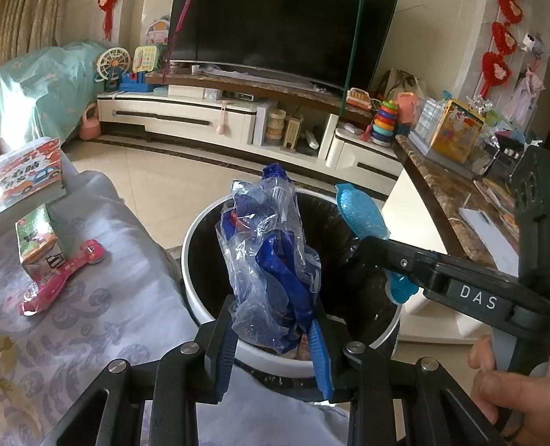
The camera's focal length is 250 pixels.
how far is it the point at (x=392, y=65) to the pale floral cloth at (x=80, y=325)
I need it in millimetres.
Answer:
approximately 1631 mm
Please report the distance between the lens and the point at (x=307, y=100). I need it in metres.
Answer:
approximately 1.086 m
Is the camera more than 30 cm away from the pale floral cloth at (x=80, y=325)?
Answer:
no
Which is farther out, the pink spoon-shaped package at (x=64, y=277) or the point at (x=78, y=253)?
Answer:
the point at (x=78, y=253)
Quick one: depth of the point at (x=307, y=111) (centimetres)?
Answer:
approximately 130.6 cm
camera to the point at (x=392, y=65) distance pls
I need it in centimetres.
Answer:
approximately 111.0 cm
